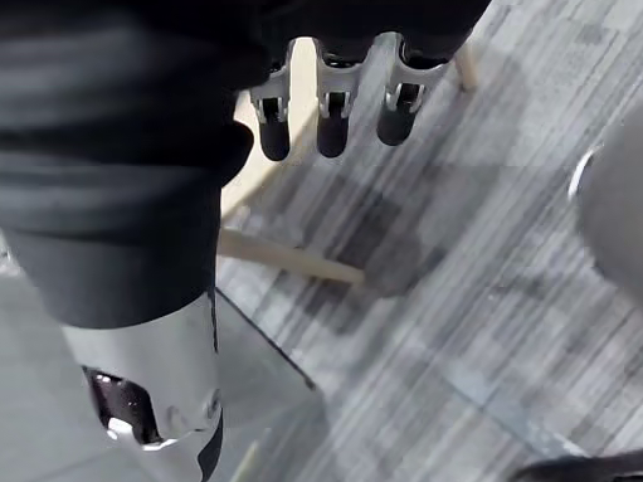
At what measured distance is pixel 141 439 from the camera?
76 millimetres

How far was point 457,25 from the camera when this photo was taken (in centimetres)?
7.9

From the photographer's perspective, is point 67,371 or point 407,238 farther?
point 407,238

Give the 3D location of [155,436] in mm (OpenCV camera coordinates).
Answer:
(-35, 41, 79)

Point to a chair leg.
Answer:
[283,259]

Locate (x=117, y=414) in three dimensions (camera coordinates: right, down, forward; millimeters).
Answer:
(-40, 34, 72)

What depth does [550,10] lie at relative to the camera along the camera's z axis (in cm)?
58.1

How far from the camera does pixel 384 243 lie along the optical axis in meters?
0.65

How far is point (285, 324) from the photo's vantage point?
0.70 m

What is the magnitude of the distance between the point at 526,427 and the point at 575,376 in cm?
9.2

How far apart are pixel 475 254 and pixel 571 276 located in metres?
0.12

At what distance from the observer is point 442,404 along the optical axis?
0.58 metres

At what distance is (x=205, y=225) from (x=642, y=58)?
2.240ft

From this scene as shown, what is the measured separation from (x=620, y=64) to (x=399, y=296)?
17.02 inches

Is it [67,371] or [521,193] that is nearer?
[67,371]

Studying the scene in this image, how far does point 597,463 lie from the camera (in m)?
0.49

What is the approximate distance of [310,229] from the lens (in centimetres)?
71.0

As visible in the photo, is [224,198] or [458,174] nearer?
[224,198]
